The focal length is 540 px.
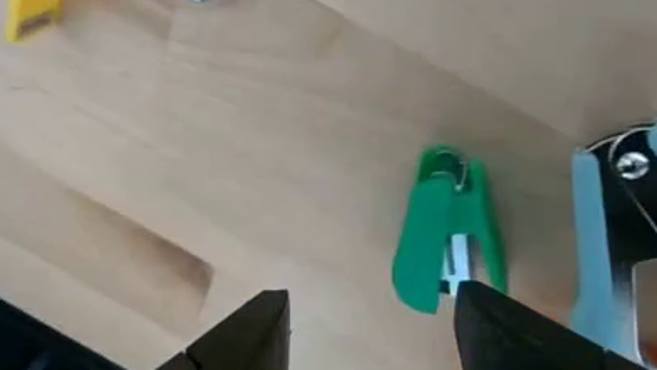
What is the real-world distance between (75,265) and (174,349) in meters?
0.05

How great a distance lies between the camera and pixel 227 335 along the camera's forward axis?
7.9 centimetres

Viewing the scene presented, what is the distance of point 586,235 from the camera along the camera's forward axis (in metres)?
0.11

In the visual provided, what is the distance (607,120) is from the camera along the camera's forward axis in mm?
112

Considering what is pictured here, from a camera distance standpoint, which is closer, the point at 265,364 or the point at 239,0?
the point at 265,364

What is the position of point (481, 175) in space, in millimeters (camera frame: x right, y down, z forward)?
(34, -2, 122)

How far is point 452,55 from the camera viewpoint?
0.378 ft

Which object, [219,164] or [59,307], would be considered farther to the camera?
[59,307]

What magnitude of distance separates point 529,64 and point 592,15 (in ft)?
0.05

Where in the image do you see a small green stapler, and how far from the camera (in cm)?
[446, 249], 12.4 cm

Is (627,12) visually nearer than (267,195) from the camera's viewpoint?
Yes

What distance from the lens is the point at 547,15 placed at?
0.10 m

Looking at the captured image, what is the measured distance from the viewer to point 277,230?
0.16 meters

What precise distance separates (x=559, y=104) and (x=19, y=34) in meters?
0.13

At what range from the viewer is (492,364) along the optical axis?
8.7 cm

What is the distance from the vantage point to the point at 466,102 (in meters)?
0.12

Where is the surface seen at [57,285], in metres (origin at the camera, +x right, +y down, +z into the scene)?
(-0.109, 0.041, 0.213)

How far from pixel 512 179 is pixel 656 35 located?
0.04 m
